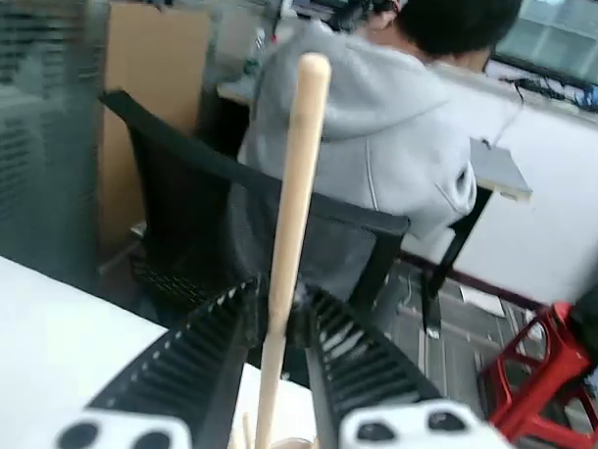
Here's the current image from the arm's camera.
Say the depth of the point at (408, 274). Somewhere near 83.5 inches.
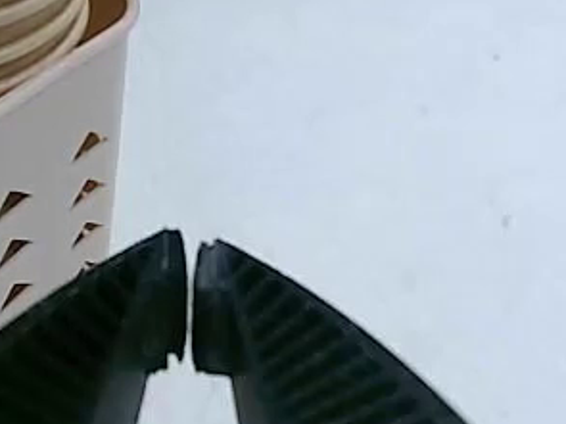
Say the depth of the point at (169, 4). Somewhere near 17.7 inches.
